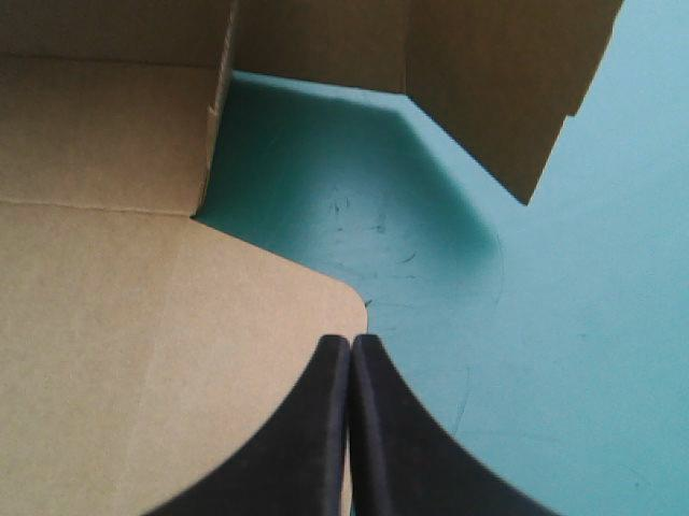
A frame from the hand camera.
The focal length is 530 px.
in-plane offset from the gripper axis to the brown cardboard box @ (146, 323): 8.6 cm left / 4.4 cm down
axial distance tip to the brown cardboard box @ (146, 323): 9.8 cm
